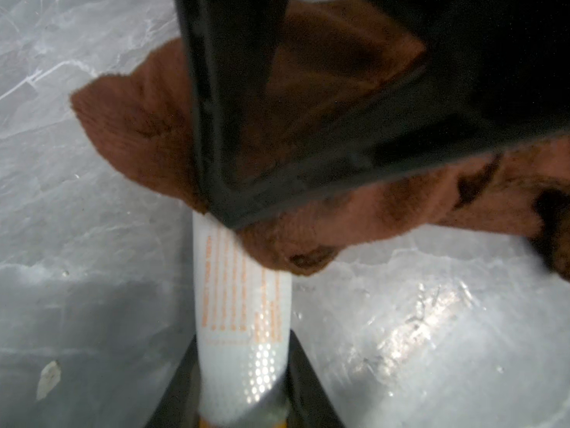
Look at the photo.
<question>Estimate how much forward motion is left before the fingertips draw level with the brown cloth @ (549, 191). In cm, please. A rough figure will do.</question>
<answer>2 centimetres</answer>
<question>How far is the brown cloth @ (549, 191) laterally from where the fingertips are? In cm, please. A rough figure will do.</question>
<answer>Right 11 centimetres</answer>
